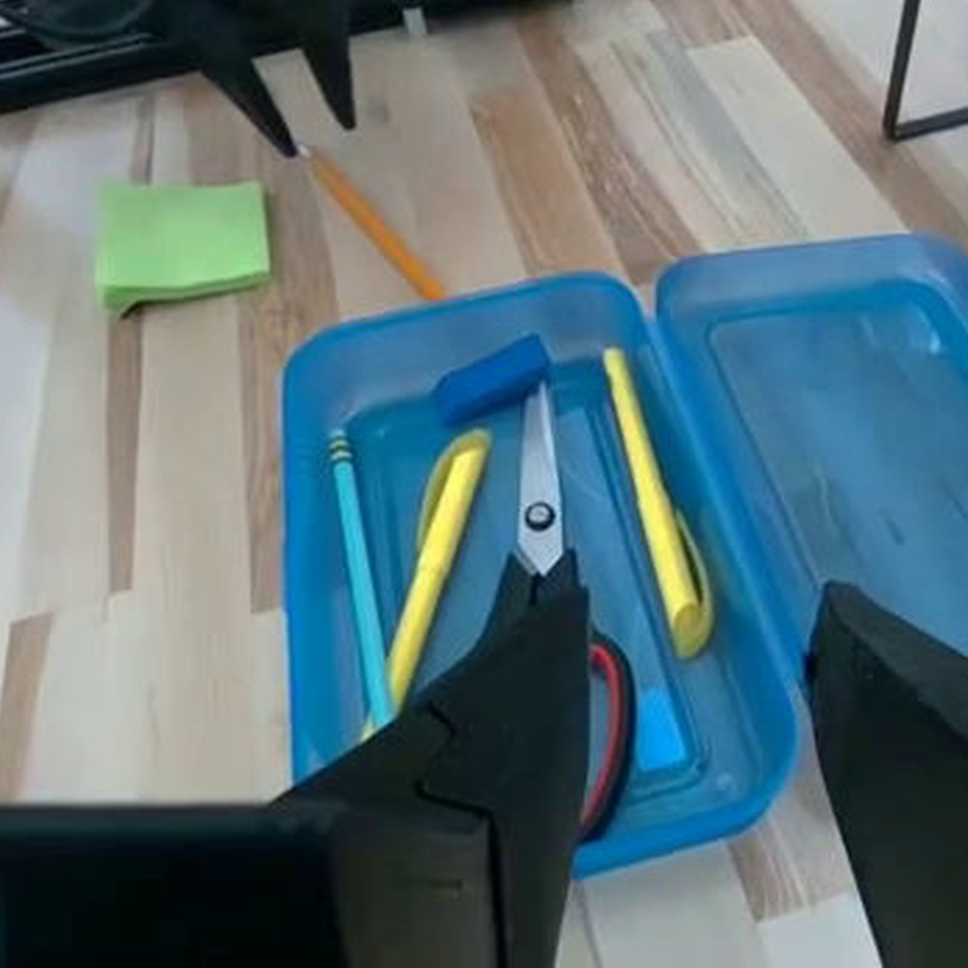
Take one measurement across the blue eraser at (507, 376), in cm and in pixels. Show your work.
Actual span ≈ 5.0 cm
Edges: (437, 411), (547, 357)
Span in the image = √((547 − 437)² + (411 − 357)²) = 123 px
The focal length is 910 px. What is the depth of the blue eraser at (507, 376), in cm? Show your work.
Depth = focal length × actual span / span in the image = 910 × 5.0 / 123 = 37.0 cm
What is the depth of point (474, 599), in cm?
32.2
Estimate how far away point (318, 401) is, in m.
0.35
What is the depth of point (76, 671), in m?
0.32
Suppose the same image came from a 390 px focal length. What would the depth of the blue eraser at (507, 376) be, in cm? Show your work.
Depth = focal length × actual span / span in the image = 390 × 5.0 / 123 = 15.9 cm
